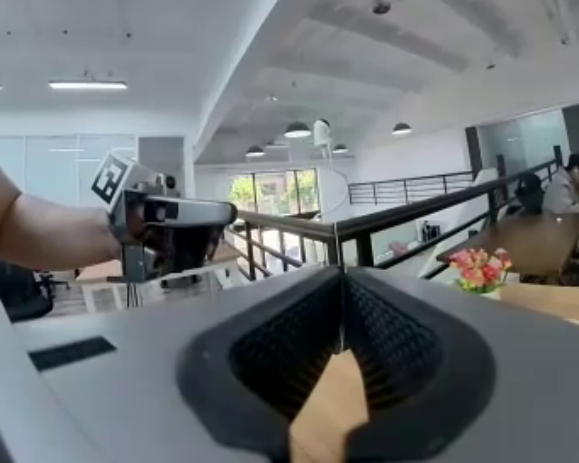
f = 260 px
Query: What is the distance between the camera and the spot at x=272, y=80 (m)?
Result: approximately 4.73 m
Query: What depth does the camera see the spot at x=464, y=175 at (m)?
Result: approximately 5.78 m
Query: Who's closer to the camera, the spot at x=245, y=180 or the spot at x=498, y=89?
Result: the spot at x=498, y=89
